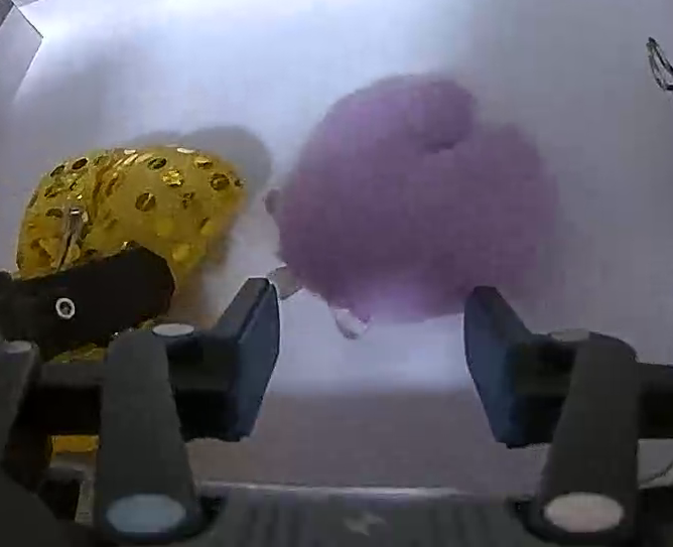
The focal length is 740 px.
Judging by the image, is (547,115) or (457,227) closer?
(457,227)

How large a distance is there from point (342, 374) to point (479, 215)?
2.22 inches

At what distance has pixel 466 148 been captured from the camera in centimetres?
19.1

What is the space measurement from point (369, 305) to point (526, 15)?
121 mm

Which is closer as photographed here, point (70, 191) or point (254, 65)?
point (70, 191)

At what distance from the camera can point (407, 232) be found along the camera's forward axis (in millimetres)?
186

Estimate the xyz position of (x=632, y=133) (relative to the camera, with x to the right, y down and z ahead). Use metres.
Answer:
(0.086, -0.038, 0.203)

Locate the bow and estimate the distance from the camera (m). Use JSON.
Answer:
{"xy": [145, 201], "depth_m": 0.219}

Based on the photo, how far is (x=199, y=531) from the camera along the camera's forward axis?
0.201ft

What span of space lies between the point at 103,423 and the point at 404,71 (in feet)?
0.645

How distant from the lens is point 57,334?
0.513ft

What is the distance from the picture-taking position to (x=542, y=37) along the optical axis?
234mm

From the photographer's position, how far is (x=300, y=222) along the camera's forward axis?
199 millimetres

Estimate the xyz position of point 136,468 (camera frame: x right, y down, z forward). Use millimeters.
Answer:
(-19, 19, 68)

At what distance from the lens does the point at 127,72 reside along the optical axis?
0.303 metres

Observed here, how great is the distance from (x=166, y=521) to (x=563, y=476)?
0.036m

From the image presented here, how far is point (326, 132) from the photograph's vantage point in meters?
0.207

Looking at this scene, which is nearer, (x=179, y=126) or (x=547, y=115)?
(x=547, y=115)
